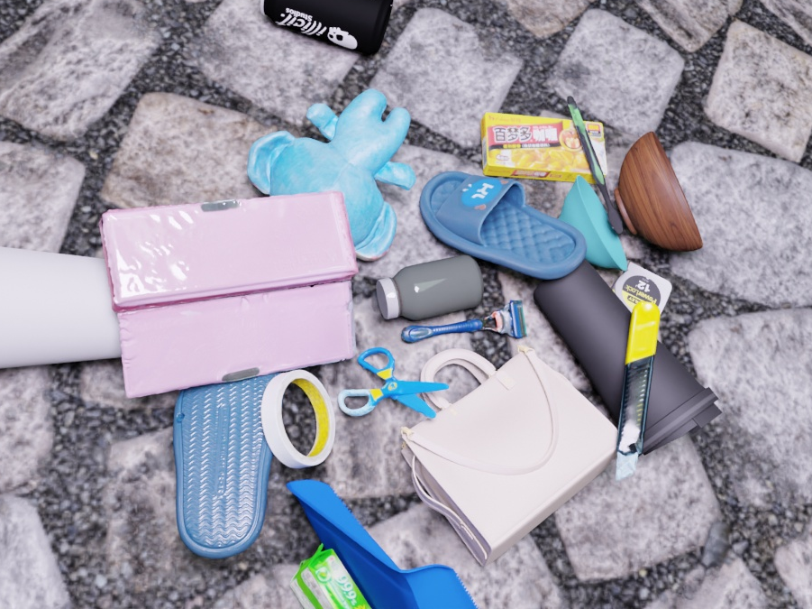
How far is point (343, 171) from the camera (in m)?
0.849
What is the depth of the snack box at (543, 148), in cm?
101.1
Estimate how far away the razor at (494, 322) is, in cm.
90.9
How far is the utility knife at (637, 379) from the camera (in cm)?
81.5
